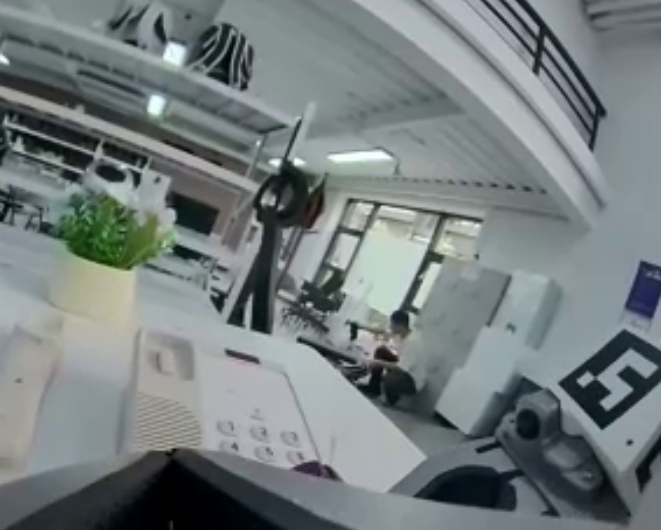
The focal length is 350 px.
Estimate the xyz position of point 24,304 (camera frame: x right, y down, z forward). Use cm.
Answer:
(-35.9, 5.0, 31.2)

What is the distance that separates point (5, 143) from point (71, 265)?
1.785 m

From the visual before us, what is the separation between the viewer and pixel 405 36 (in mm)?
1987

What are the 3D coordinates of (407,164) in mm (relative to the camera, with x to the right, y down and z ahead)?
(1018, -1257, 4746)

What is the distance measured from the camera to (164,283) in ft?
7.104

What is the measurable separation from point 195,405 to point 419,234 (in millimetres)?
4864

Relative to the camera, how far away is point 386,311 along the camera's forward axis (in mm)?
4851

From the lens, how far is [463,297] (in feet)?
13.052

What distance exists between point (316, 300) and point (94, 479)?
4.903m

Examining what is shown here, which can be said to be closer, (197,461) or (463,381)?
(197,461)

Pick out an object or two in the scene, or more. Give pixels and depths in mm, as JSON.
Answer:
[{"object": "cream desk phone", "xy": [220, 398], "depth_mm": 264}, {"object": "potted plant", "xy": [106, 255], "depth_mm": 390}]

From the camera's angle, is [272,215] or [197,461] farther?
[272,215]

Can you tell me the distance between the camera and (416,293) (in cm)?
481.0

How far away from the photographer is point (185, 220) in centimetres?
243.5

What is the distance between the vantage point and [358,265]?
5167 millimetres

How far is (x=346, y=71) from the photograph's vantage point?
3017mm

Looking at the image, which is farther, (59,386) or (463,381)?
(463,381)

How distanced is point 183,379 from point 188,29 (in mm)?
3675
